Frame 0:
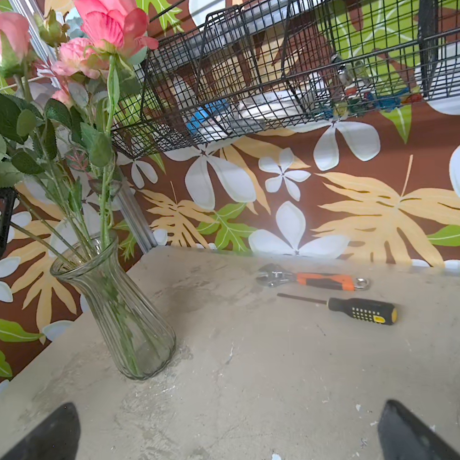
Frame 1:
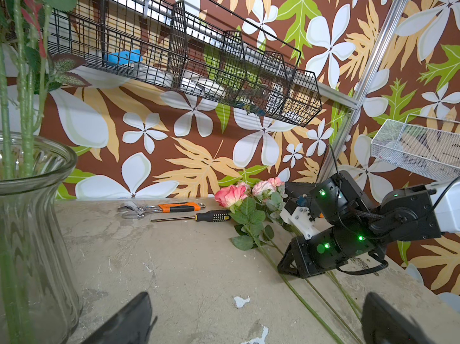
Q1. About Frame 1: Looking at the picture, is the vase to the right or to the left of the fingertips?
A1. left

